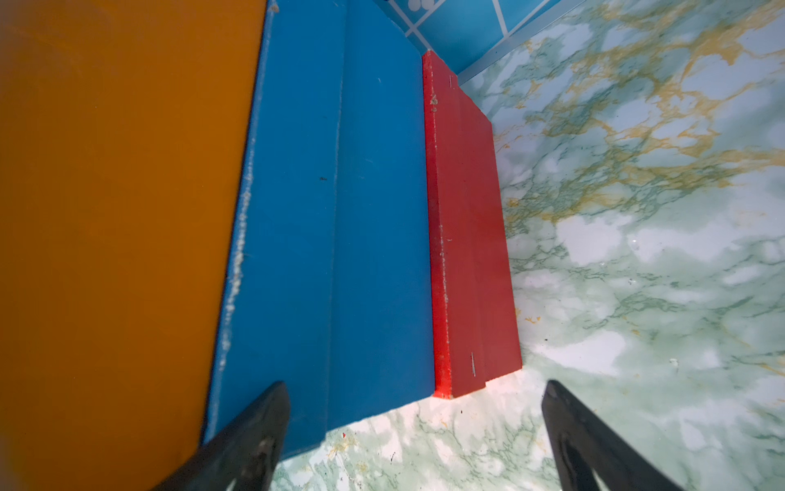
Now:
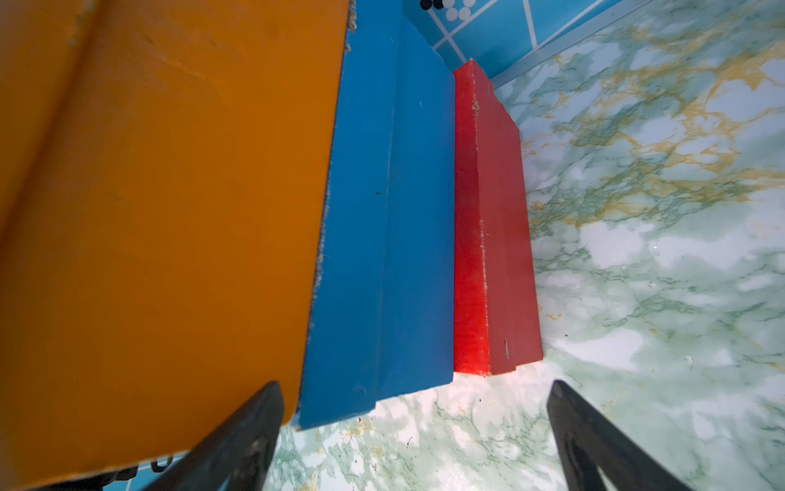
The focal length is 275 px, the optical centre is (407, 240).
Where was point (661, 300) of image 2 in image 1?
[643, 298]
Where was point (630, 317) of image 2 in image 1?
[610, 318]
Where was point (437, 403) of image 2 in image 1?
[419, 415]
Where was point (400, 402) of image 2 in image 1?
[382, 416]
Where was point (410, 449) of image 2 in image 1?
[394, 465]
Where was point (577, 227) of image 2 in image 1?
[553, 223]
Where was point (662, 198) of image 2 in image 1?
[639, 187]
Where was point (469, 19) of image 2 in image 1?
[433, 8]
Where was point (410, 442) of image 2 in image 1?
[393, 458]
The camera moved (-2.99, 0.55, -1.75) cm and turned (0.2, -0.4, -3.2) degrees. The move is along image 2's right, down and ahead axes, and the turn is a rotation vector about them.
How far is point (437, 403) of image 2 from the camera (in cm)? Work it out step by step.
In image 1: (419, 415)
Lens distortion: small, but non-square pixels can throw off triangulation
Estimated depth ≈ 32.1 cm
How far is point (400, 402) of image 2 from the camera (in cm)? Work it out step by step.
In image 1: (382, 416)
Lens distortion: small, but non-square pixels can throw off triangulation
Estimated depth ≈ 35.6 cm
